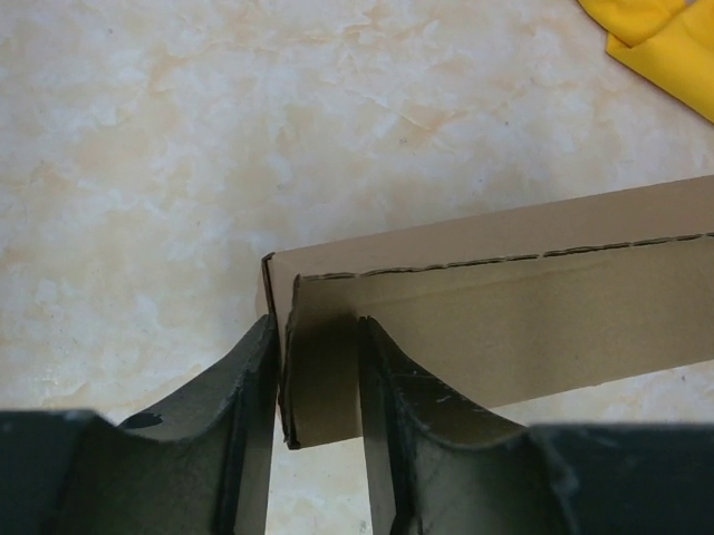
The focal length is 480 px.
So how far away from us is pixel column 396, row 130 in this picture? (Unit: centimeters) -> 37.0 cm
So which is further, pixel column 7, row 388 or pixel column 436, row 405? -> pixel column 7, row 388
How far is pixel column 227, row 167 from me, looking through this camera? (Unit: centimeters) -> 33.9 cm
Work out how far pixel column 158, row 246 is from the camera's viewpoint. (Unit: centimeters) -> 32.0 cm
